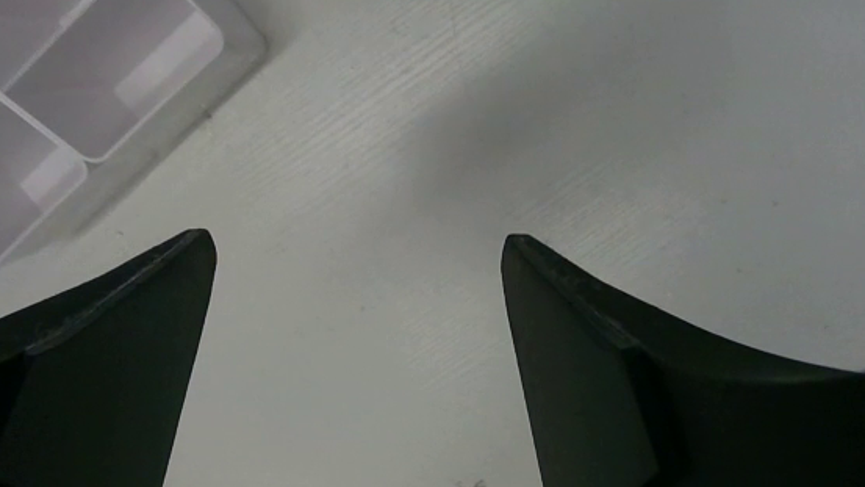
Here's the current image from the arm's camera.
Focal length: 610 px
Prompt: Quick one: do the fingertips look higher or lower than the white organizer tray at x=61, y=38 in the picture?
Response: In the picture, the fingertips appear lower than the white organizer tray at x=61, y=38.

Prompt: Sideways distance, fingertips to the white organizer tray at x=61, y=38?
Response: Best guess: 13.9cm left.

